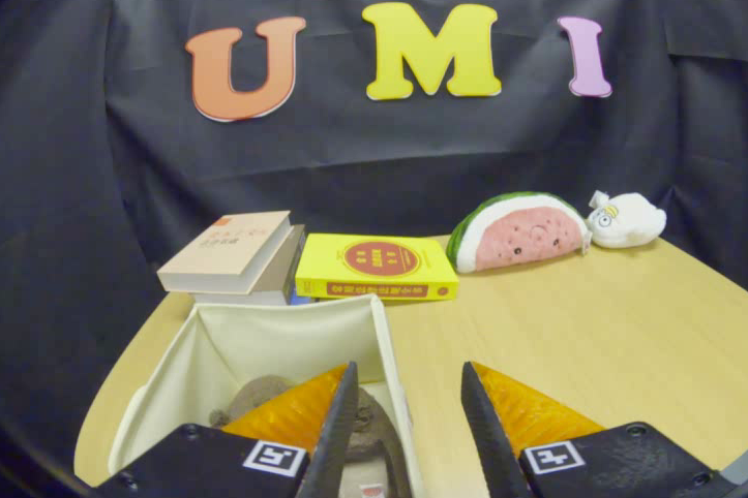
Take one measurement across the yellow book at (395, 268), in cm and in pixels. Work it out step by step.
Real size ≈ 26.2 cm
Edge pixels: (298, 265), (453, 270)
Size in the image = √((453 − 298)² + (270 − 265)²) = 155 px
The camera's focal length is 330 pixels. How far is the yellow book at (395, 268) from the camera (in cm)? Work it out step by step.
Distance = focal length × real size ÷ size in the image = 330 × 26.2 ÷ 155 = 55.8 cm
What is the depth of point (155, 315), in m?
0.455
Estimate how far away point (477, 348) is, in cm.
42.0
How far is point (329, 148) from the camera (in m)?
0.808
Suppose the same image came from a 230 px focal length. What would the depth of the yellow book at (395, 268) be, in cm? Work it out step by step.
Distance = focal length × real size ÷ size in the image = 230 × 26.2 ÷ 155 = 38.9 cm
